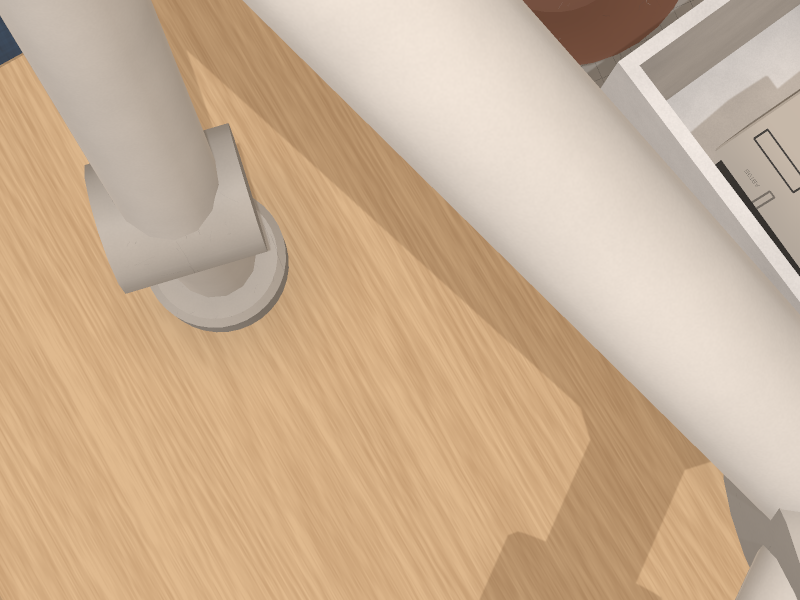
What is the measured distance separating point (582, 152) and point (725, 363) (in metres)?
0.06

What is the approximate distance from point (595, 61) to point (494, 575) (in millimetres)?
269

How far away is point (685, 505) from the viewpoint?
70.8cm

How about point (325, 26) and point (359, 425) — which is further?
point (359, 425)

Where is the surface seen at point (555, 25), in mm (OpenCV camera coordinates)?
(82, -144, 724)

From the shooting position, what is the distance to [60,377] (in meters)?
0.71

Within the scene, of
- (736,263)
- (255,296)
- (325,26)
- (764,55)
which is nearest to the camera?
(325,26)

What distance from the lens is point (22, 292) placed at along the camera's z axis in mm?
710

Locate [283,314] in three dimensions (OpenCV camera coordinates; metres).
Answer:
(-0.060, 0.007, 0.713)

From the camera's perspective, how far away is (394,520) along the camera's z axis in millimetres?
703

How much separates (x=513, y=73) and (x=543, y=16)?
0.47 meters

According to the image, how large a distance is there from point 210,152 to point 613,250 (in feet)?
0.81

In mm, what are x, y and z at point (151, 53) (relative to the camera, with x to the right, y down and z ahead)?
(-74, -74, 414)

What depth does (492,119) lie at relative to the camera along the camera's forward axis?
27.4 cm

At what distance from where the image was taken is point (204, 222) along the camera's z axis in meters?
0.52

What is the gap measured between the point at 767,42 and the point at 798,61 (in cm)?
1.9

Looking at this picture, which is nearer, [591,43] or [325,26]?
[325,26]

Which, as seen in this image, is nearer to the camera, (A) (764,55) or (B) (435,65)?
(B) (435,65)

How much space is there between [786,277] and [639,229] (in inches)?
8.78

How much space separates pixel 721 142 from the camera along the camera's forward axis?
726 millimetres

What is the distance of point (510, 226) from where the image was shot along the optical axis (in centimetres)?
29.1

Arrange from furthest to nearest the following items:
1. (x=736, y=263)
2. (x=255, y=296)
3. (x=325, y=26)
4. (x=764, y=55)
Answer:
(x=764, y=55), (x=255, y=296), (x=736, y=263), (x=325, y=26)

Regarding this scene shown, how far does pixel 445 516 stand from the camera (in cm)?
70.4
